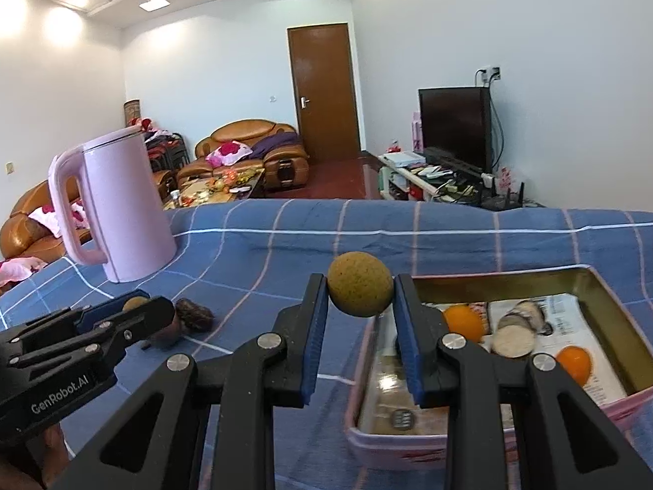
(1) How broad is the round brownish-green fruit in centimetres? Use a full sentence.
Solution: The round brownish-green fruit measures 2.5 centimetres across.
